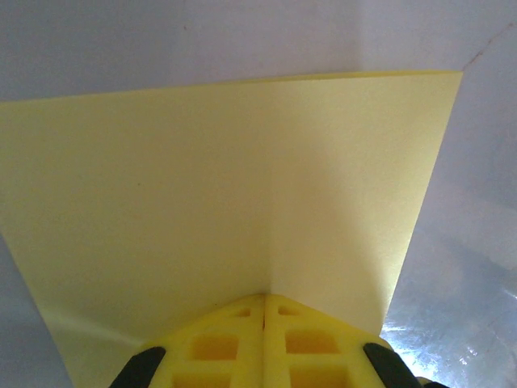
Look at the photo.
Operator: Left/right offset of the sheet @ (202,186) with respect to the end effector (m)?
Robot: left: 0.013
